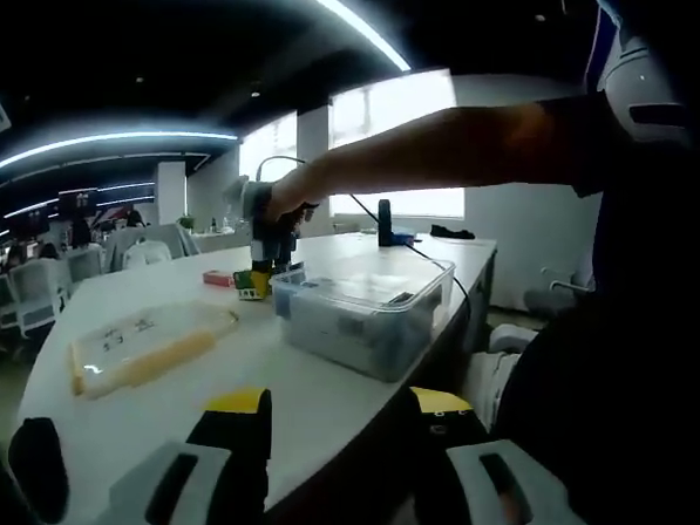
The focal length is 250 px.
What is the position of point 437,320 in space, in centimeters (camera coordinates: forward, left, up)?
(30.9, -11.7, -7.6)

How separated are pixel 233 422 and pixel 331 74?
142.88 inches

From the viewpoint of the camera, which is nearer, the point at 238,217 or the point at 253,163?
the point at 238,217

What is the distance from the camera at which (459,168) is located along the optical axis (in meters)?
0.238

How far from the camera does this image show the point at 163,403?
5.40 inches

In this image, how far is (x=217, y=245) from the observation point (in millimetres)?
2854

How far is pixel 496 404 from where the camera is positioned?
0.231 meters

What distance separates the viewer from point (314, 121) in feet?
10.129

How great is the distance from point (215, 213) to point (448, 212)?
479.9cm

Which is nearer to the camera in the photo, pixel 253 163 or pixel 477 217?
pixel 477 217

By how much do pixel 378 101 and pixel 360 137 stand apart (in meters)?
0.541

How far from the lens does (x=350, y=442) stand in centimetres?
13.0

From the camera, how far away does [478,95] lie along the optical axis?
190.9cm

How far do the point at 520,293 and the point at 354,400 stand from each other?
254.5 cm

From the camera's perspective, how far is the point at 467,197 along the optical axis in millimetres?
2248

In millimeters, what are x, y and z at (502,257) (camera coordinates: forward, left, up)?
(2130, -1510, 71)
